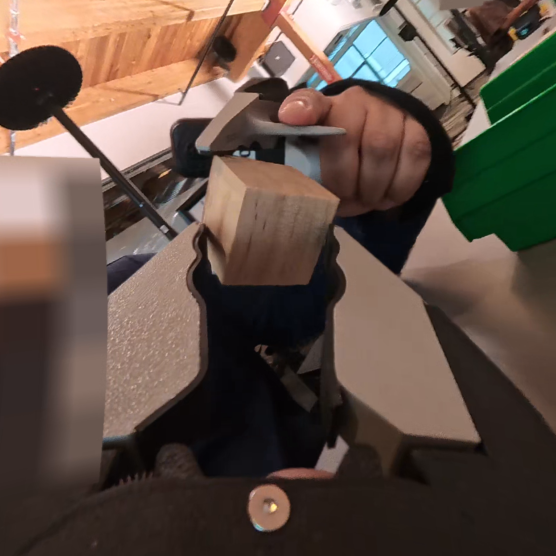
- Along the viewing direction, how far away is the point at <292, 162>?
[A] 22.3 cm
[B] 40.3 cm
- A
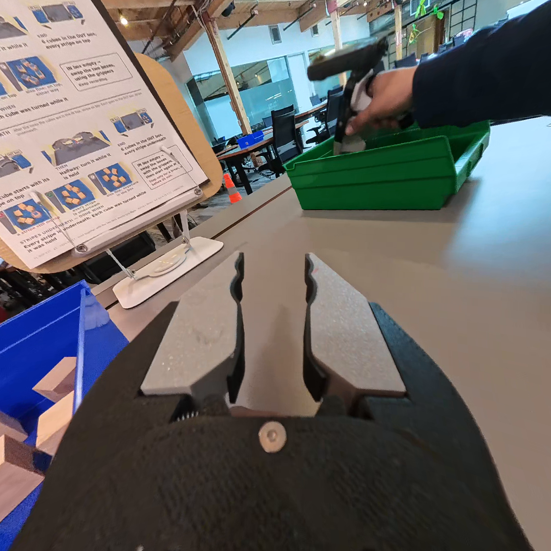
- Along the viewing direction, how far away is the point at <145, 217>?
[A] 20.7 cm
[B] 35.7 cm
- B
